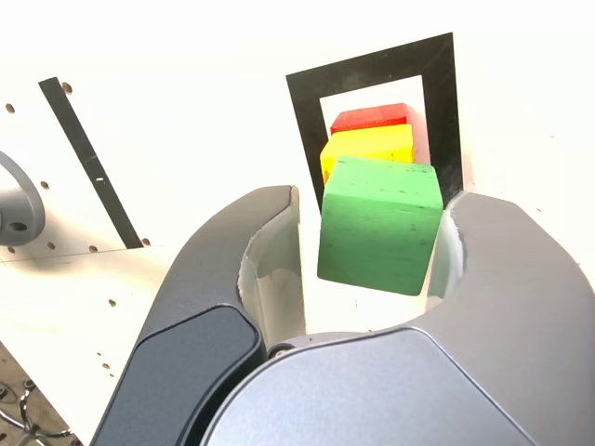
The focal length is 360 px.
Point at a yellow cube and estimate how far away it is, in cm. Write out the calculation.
Position in the image: (389, 143)
Edge pixels: (320, 160), (412, 138)
Span in pixels = √((412 - 320)² + (160 - 138)²) = 95 px
Physical span ≈ 4.2 cm
Depth = focal length × physical span / span in pixels = 360 × 4.2 / 95 = 15.9 cm
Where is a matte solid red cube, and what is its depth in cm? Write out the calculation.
Position in the image: (385, 115)
Edge pixels: (334, 123), (405, 113)
Span in pixels = √((405 - 334)² + (123 - 113)²) = 72 px
Physical span ≈ 3.8 cm
Depth = focal length × physical span / span in pixels = 360 × 3.8 / 72 = 19.0 cm
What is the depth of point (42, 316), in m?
0.421
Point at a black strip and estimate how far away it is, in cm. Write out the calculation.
Position in the image: (52, 90)
Edge pixels: (47, 80), (136, 247)
Span in pixels = √((136 - 47)² + (247 - 80)²) = 189 px
Physical span ≈ 14.9 cm
Depth = focal length × physical span / span in pixels = 360 × 14.9 / 189 = 28.4 cm
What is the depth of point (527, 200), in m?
0.228
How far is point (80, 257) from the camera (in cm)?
35.7
